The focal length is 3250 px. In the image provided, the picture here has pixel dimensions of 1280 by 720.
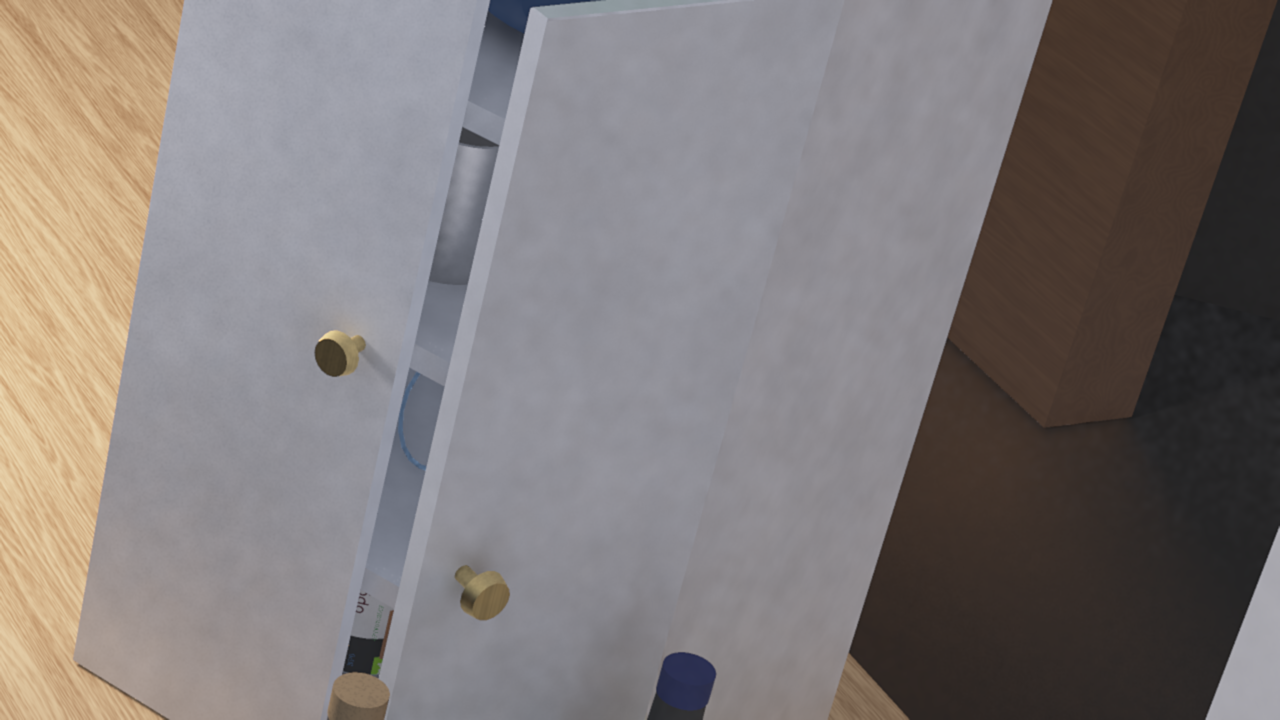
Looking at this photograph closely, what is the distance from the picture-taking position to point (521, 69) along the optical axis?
5.209 ft

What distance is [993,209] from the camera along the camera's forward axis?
13.850 feet

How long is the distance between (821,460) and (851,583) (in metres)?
0.185

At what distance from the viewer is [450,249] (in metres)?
1.985

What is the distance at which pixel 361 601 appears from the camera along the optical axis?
214.8cm

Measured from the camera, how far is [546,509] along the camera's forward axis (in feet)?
5.771

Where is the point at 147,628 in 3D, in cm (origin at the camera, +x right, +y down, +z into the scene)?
(-31.9, 17.4, 210.4)

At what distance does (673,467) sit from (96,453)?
27.76 inches

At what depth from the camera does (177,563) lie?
6.793 ft

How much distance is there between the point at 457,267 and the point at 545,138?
394 mm

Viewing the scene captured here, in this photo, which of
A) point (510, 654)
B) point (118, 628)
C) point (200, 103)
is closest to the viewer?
point (510, 654)

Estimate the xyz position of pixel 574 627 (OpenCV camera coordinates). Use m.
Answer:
(-0.037, 0.150, 1.828)

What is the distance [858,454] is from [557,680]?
0.299 meters

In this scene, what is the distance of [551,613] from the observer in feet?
5.935

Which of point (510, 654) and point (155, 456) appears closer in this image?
point (510, 654)

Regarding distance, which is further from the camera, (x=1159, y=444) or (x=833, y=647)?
(x=1159, y=444)

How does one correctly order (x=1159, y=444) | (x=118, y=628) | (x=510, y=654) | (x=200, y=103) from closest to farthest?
(x=510, y=654) < (x=200, y=103) < (x=118, y=628) < (x=1159, y=444)

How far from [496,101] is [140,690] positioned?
0.515 m

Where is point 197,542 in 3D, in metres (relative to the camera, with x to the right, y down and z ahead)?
(-0.279, 0.115, 2.055)

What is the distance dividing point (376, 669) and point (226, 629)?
147mm

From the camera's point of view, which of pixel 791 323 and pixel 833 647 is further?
pixel 833 647

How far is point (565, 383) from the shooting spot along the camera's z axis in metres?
1.714

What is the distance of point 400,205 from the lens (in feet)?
6.164
